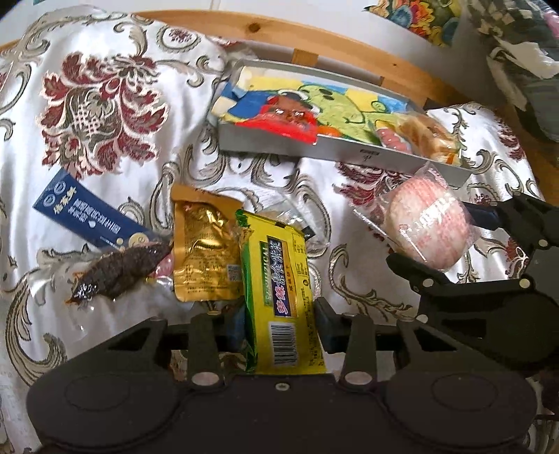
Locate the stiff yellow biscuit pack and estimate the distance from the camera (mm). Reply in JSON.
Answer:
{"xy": [280, 290], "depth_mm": 144}

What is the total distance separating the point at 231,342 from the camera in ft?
0.323

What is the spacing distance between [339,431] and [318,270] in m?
0.180

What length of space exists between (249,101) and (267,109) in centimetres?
7.8

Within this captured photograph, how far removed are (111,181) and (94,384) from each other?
0.634 feet

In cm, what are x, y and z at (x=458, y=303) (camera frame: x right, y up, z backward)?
(9.8, -3.5, -11.8)

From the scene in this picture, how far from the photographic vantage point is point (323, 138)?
25.4 cm

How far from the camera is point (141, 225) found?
191 millimetres

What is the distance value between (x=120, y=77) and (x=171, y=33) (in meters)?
0.132

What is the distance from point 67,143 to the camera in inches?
6.50

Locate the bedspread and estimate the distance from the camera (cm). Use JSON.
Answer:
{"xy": [105, 105], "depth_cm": 18.8}

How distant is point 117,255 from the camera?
153 millimetres

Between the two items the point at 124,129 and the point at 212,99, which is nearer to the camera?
the point at 124,129

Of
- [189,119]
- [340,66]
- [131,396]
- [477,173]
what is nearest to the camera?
[131,396]

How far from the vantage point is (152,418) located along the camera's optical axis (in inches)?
1.61

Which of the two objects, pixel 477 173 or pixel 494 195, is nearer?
pixel 494 195

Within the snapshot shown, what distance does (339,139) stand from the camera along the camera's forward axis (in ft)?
0.839

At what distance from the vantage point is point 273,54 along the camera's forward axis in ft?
1.296

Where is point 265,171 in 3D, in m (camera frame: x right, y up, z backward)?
(-0.019, 0.077, -0.286)
